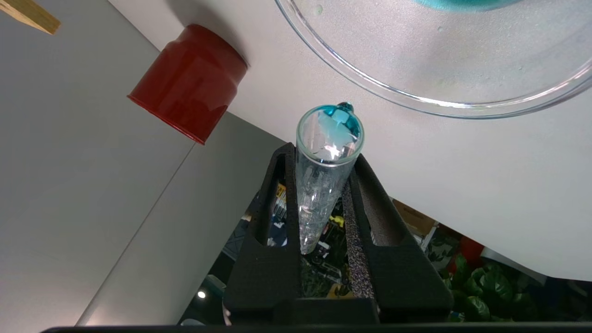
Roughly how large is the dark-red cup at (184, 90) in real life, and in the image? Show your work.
Real span ≈ 9.1 cm
Edge pixels: (164, 121), (219, 37)
Apparent span = sqrt((219 - 164)^2 + (121 - 37)^2) = 100 px
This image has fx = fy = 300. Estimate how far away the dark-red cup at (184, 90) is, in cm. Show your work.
Distance = focal length * real span / apparent span = 300 * 9.1 / 100 = 27.3 cm
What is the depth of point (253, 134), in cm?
81.2
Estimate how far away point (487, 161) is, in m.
0.203
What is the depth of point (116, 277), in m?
0.602
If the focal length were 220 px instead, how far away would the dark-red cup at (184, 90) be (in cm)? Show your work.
Distance = focal length * real span / apparent span = 220 * 9.1 / 100 = 20.0 cm
